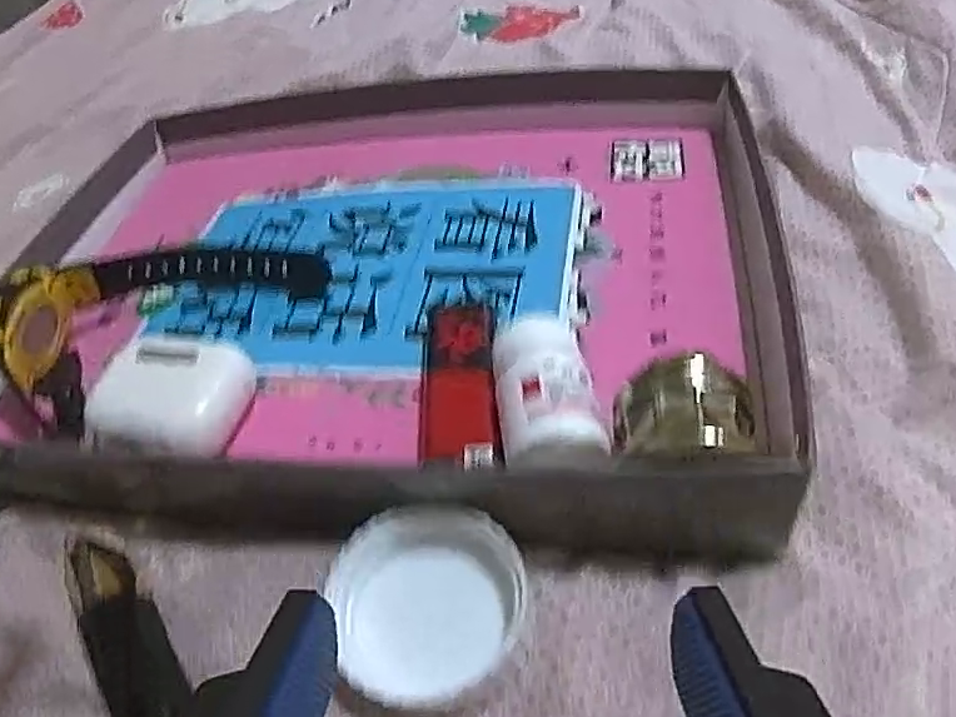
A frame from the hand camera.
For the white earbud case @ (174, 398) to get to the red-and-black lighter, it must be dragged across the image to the right.
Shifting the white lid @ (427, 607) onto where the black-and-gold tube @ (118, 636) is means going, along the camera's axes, 84 millimeters to the left, 12 millimeters down and 3 millimeters back.
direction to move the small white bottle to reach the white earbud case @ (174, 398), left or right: left
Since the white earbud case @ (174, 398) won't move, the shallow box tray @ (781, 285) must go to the left in the image to meet it.
